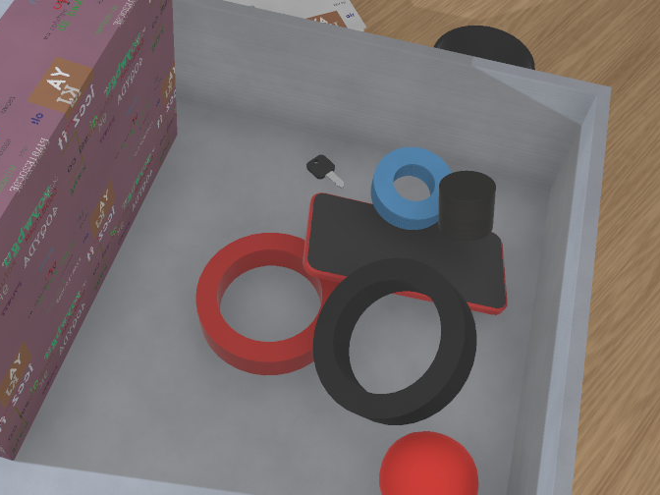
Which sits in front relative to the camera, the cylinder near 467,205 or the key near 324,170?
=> The cylinder
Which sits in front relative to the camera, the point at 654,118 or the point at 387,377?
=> The point at 387,377
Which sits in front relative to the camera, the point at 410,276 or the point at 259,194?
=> The point at 410,276
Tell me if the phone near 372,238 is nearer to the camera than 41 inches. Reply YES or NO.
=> YES
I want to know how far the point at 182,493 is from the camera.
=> About 19.6 inches
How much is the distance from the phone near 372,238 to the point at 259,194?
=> About 4.4 inches
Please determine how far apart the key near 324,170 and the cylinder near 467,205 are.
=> About 6.1 inches
